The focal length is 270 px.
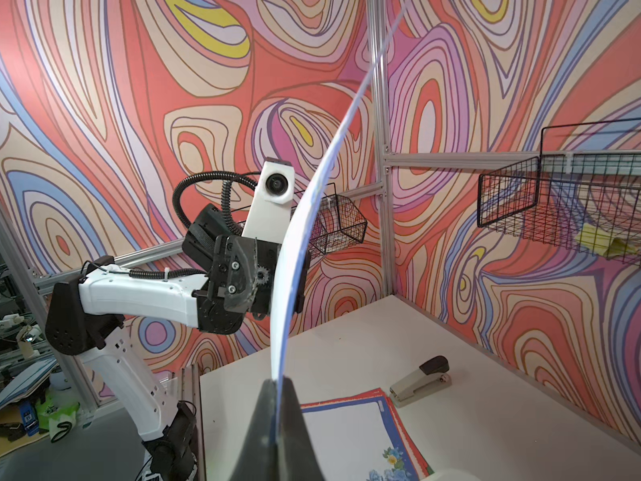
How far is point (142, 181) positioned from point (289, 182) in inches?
22.11

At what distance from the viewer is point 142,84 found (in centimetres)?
57.7

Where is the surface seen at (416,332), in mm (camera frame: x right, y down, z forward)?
(276, 255, 847)

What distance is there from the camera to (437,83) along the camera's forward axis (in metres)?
0.710

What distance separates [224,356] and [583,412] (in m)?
0.864

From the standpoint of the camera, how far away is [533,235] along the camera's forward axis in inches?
24.31

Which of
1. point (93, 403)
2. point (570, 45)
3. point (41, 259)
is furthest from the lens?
point (93, 403)

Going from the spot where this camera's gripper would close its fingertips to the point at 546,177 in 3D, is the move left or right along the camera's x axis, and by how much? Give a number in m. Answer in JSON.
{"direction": "right", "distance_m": 0.414}

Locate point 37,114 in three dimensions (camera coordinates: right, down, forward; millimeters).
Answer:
(-613, -256, 498)

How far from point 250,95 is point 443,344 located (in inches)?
32.25

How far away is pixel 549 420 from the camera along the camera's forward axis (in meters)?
0.598

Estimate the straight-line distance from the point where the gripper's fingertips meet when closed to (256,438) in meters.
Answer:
0.030

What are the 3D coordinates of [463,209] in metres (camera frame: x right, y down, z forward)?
(0.360, -0.075, 0.755)

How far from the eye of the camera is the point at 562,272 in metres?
0.613

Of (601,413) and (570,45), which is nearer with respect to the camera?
(570,45)

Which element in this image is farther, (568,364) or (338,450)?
(568,364)

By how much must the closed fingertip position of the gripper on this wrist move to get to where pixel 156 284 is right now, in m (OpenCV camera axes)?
(-0.222, 0.008, 0.259)

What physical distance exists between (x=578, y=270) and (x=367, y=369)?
474mm

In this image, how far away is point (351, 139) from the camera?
870 millimetres

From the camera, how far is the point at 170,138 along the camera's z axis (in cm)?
63.1

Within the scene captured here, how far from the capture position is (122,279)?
34.9cm

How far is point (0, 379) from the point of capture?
2.597 ft

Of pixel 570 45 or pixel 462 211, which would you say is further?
pixel 462 211

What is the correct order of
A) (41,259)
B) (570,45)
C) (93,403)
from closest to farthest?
(570,45), (41,259), (93,403)

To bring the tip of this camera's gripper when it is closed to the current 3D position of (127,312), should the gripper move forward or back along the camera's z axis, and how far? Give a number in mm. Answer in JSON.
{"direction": "forward", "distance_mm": 261}

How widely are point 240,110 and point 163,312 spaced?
1.765ft

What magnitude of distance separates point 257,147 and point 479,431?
0.786 metres
